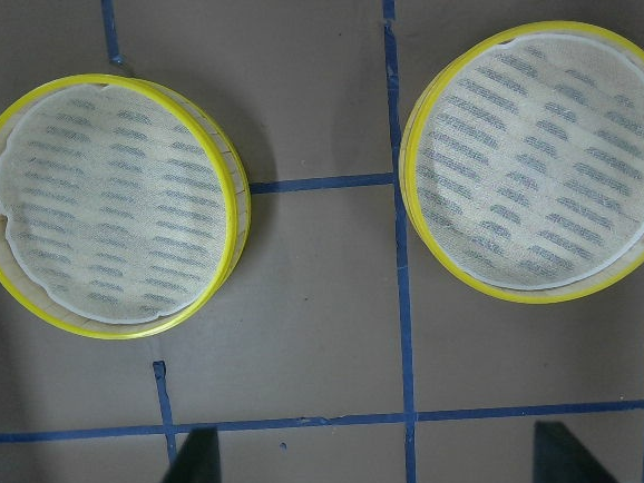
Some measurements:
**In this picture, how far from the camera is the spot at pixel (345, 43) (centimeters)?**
44.9 cm

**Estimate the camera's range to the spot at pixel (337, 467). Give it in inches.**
20.7 in

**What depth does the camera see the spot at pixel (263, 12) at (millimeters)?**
448 mm

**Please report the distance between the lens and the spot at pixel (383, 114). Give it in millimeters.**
459 mm

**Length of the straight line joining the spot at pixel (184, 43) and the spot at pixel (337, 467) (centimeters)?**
43.2 cm

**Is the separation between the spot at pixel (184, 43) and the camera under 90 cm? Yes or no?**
Yes

